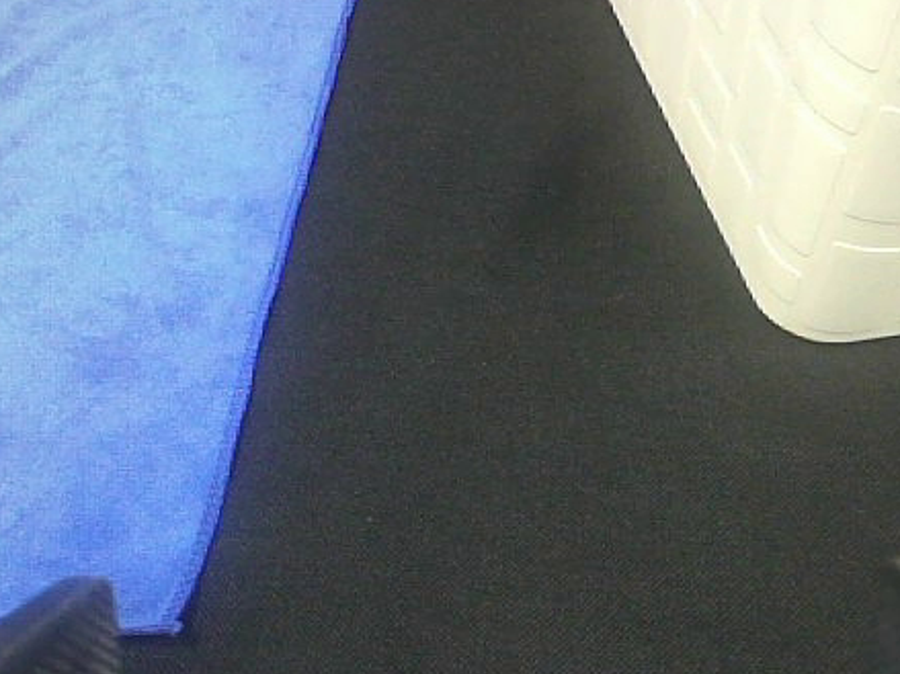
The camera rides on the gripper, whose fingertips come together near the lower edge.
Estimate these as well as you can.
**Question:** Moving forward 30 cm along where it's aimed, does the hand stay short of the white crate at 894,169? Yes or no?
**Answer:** No.

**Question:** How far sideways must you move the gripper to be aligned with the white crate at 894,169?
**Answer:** 144 mm to the right.

